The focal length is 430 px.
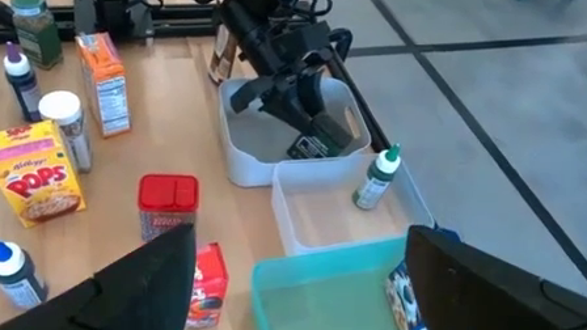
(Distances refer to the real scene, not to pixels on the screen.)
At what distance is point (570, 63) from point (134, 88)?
114.25 inches

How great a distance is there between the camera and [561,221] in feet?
6.196

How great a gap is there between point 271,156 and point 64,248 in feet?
0.983

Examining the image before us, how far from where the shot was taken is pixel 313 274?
0.512m

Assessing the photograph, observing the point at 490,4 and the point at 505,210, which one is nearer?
the point at 505,210

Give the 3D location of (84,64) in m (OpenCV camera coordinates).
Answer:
(-0.265, -0.127, 0.523)

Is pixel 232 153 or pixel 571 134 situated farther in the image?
pixel 571 134

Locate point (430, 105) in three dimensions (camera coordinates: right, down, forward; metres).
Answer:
(0.680, -0.298, 2.187)

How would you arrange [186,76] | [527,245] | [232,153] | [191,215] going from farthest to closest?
[527,245] → [186,76] → [232,153] → [191,215]

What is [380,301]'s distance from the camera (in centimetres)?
52.9

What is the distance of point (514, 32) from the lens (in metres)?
2.841

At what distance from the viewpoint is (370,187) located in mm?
572

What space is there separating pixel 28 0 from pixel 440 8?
2745 millimetres

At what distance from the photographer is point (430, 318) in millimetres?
95

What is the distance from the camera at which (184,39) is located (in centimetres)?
75.4

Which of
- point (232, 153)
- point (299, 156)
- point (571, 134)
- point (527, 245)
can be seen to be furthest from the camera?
point (571, 134)

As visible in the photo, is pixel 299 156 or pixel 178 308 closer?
pixel 178 308

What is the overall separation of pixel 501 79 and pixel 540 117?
307 millimetres

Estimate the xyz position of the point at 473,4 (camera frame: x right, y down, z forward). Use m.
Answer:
(1.207, -1.082, 2.960)

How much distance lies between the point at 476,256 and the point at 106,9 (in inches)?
28.68

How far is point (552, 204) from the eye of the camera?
1938 millimetres

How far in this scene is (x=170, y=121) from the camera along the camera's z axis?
633 mm

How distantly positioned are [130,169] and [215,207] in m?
0.128
